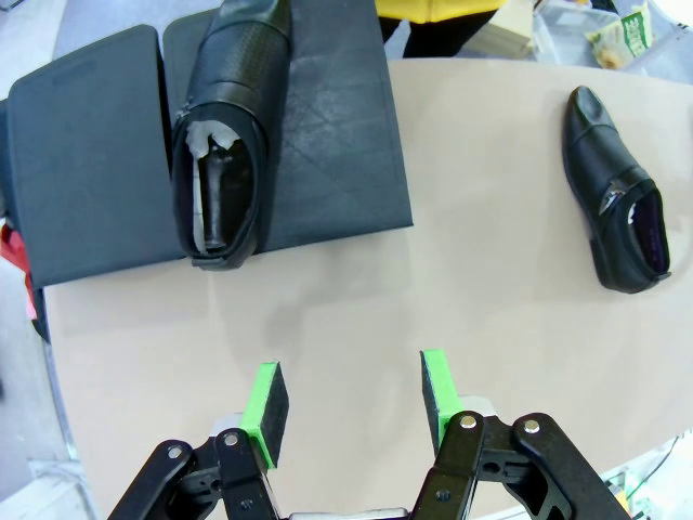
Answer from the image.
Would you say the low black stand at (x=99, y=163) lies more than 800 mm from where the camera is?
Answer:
Nope.
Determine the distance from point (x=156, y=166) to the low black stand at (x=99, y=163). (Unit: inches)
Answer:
Around 2.7 in.
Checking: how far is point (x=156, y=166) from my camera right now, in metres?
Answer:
About 0.343 m.
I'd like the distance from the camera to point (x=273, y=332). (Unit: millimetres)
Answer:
The camera is 426 mm from point (x=273, y=332).
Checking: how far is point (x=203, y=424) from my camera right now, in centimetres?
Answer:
Estimated at 41.9 cm.
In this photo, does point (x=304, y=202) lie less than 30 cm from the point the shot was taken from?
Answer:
Nope.
